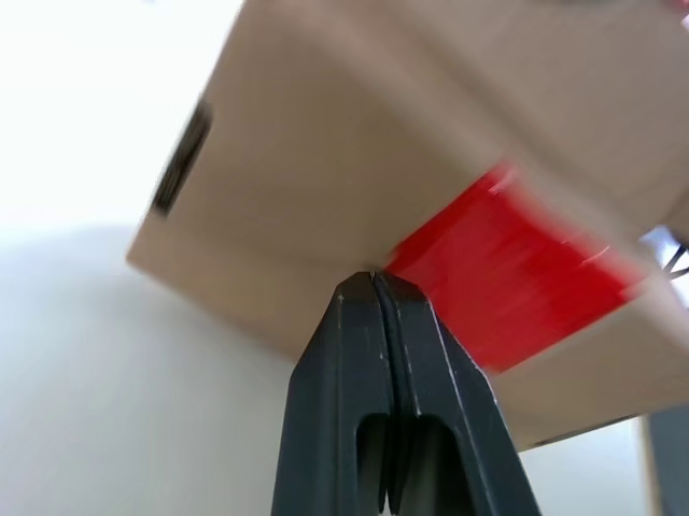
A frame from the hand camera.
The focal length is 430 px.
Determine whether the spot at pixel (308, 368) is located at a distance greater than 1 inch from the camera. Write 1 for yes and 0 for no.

1

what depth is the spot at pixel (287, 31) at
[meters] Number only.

0.06

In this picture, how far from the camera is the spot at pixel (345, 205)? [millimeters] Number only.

85

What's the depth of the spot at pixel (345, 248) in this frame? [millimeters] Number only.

93

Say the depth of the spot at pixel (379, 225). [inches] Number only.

3

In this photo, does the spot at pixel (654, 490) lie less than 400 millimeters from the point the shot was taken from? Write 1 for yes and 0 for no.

1

